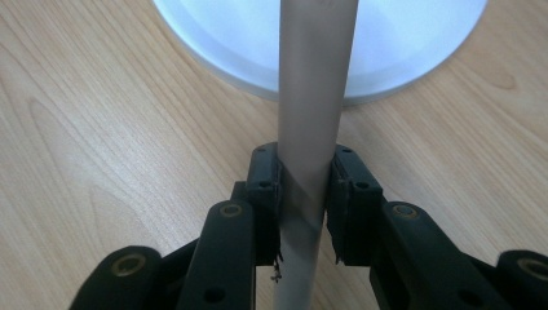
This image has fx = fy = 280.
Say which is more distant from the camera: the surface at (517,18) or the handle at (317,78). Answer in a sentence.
In this photo, of the surface at (517,18) and the handle at (317,78), the more distant one is the surface at (517,18).
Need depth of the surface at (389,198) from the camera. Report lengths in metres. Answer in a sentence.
The z-distance from the camera to the surface at (389,198) is 0.150m.
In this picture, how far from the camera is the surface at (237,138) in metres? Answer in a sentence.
As far as I can tell, the surface at (237,138) is 0.151m from the camera.
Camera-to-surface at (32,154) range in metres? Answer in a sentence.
Seen from the camera, the surface at (32,154) lies at a depth of 0.145m.
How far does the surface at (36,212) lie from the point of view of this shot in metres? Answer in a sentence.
The distance between the lens and the surface at (36,212) is 0.141m.
